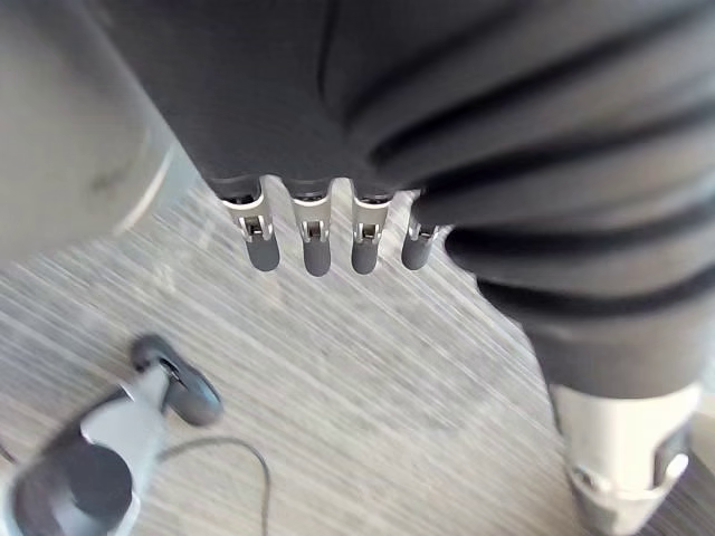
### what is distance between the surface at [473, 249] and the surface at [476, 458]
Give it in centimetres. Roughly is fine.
87 cm

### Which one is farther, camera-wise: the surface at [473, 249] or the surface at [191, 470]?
the surface at [191, 470]

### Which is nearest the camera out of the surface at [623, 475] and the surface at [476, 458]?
the surface at [623, 475]

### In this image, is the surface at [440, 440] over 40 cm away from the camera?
yep

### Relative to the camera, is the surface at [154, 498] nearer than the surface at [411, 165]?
nope

